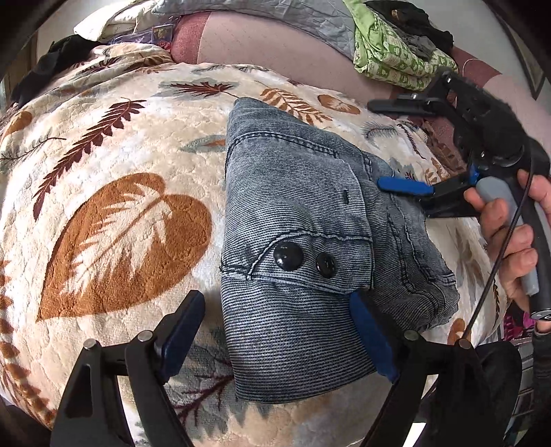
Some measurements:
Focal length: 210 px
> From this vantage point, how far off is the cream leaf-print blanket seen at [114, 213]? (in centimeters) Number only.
12.7
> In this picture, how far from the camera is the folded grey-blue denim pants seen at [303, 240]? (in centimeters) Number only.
10.6
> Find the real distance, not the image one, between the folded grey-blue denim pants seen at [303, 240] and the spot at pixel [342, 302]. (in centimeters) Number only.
3.8
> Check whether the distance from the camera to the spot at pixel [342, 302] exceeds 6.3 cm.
yes
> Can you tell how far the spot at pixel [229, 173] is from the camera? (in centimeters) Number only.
13.8
